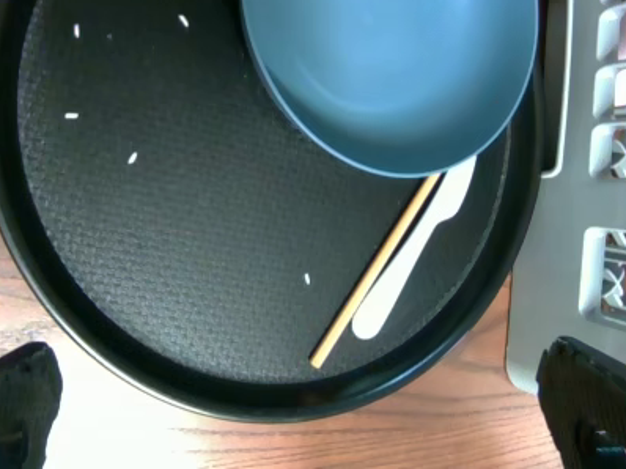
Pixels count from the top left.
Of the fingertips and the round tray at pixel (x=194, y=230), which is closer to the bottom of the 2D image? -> the fingertips
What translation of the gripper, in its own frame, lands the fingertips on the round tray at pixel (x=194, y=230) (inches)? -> left 2.4 inches, down 3.1 inches and forward 7.0 inches
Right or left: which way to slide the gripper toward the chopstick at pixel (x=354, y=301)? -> right
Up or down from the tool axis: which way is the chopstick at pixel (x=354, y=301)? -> down
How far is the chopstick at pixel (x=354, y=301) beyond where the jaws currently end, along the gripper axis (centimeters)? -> 19.5 centimeters
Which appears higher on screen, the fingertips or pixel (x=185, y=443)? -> the fingertips
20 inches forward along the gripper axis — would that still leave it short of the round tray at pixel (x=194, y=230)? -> no
